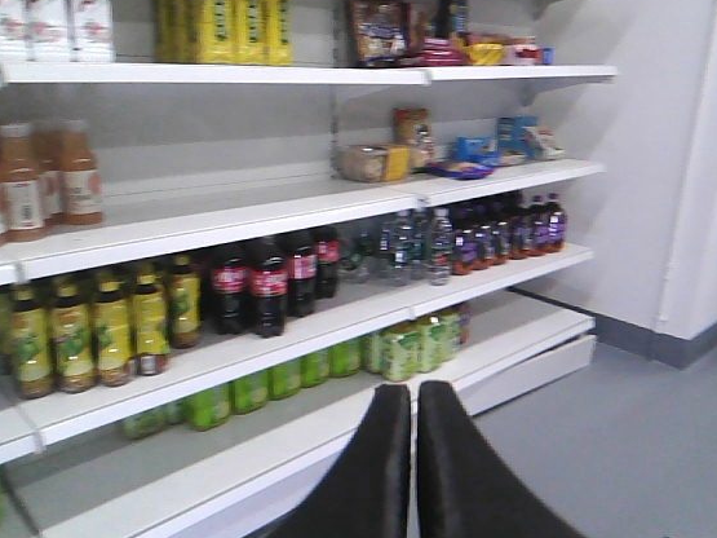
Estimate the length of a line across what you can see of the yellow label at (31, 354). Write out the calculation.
Real span ≈ 12.8 cm
Edge pixels: (27, 312), (34, 380)
Span in pixels = √((34 − 27)² + (380 − 312)²) = 68 px
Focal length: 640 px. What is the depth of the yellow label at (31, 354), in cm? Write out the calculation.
Depth = focal length × real span ÷ span in pixels = 640 × 12.8 ÷ 68 = 120.5 cm
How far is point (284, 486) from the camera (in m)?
1.42
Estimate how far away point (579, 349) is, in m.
2.26
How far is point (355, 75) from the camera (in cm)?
137.3
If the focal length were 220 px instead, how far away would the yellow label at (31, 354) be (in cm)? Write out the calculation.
Depth = focal length × real span ÷ span in pixels = 220 × 12.8 ÷ 68 = 41.4 cm
